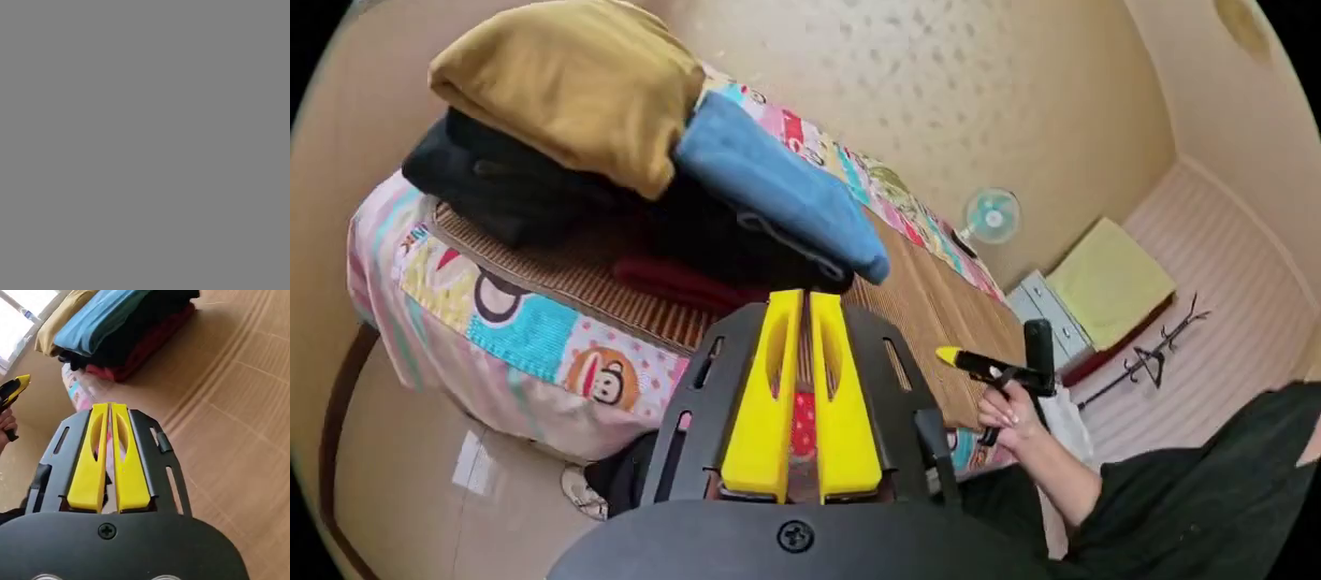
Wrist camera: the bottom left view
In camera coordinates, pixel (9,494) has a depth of 72.5 centimetres.
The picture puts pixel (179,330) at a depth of 35.4 centimetres.
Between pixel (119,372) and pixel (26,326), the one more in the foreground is pixel (119,372).
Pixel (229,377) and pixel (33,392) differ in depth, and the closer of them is pixel (229,377).
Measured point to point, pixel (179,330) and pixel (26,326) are 145.5 centimetres apart.
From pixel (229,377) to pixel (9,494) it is 118.6 centimetres.
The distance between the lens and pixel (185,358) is 30.9 centimetres.
